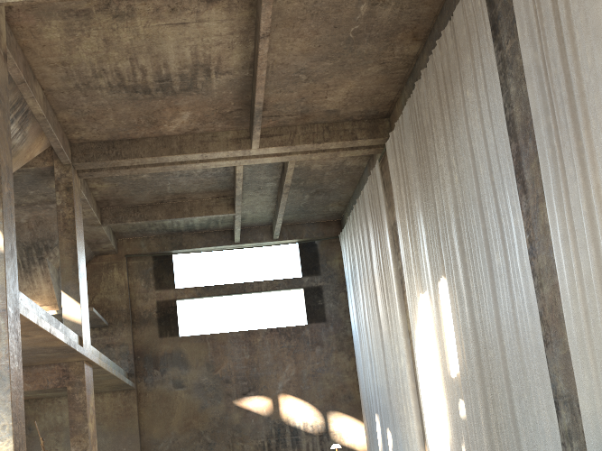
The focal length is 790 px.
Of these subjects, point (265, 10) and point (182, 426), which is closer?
point (265, 10)

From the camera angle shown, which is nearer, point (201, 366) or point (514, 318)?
point (514, 318)

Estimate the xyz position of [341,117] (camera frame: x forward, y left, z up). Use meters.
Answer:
(20.55, -1.01, 2.70)

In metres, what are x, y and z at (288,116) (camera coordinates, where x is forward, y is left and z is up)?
(20.07, 0.33, 2.67)

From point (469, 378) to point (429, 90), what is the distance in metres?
5.88

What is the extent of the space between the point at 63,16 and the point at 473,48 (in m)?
7.26

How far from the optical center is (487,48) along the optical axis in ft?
43.3

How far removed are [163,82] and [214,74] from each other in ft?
3.67

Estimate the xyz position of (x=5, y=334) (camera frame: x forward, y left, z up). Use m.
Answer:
(11.43, 4.37, -1.60)

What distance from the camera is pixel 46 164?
19.8 meters

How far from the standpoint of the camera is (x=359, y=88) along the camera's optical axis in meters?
19.1

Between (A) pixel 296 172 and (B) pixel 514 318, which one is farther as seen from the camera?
(A) pixel 296 172

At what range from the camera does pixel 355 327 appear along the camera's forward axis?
89.6 ft

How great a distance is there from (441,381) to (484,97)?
257 inches

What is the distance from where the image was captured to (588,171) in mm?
10186

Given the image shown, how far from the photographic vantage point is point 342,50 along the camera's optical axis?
17162mm

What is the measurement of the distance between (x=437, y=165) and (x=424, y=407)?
5.93 m

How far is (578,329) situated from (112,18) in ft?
32.0

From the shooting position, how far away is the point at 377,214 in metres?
22.2

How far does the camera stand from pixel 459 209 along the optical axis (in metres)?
15.1

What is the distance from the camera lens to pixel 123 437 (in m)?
26.8

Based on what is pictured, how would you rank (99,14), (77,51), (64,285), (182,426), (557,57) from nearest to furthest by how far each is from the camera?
(557,57)
(99,14)
(77,51)
(64,285)
(182,426)

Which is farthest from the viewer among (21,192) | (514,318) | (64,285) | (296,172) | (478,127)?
(296,172)
